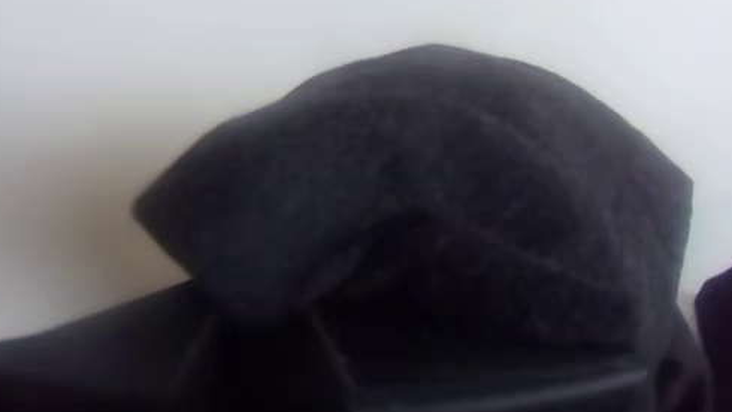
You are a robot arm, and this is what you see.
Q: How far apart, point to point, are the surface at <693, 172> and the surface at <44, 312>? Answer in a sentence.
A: The real-world distance between the surface at <693, 172> and the surface at <44, 312> is approximately 0.744 metres.
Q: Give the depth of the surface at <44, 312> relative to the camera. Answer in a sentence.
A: From where the picture was taken, the surface at <44, 312> is about 0.505 metres away.
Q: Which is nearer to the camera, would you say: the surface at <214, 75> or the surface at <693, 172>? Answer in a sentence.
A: In this photo, of the surface at <214, 75> and the surface at <693, 172>, the one closer to the camera is the surface at <214, 75>.
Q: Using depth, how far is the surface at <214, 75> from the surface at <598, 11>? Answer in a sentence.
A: Taking depth into account, the surface at <214, 75> and the surface at <598, 11> are 0.317 metres apart.
